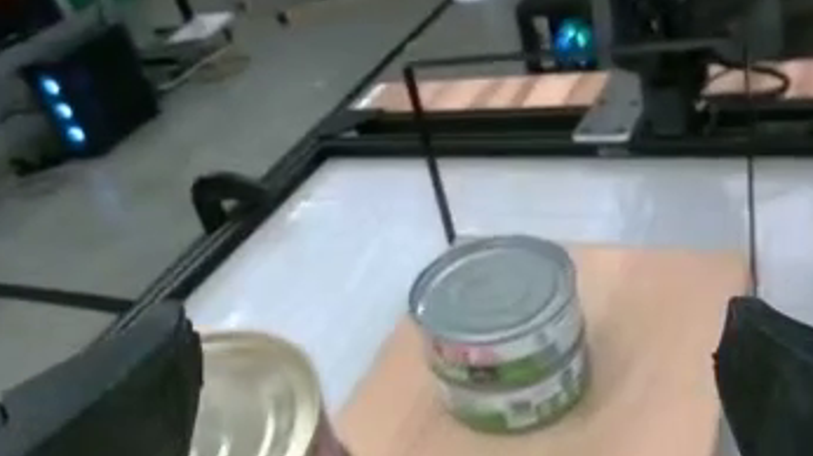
Checking alignment with the silver-lidded tin at 492,299: does the arm go left or right? Answer: right
Looking down the gripper's axis, how far ahead of the tips is the silver-lidded tin at 492,299? Roughly is fine. Spell it out. Answer: ten inches
